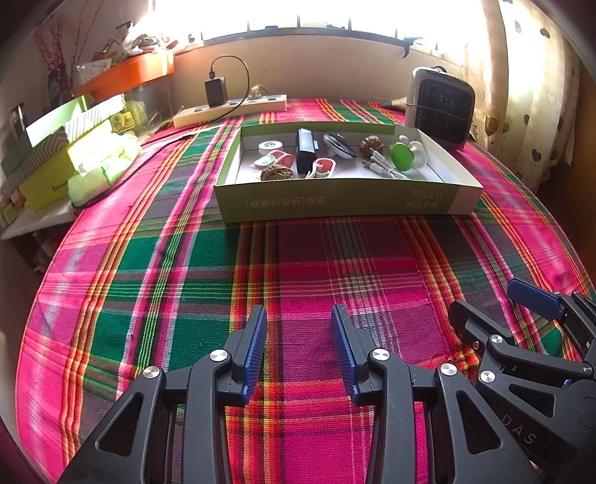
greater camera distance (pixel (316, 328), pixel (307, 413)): pixel (316, 328)
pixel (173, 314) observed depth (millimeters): 128
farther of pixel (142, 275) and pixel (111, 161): pixel (111, 161)
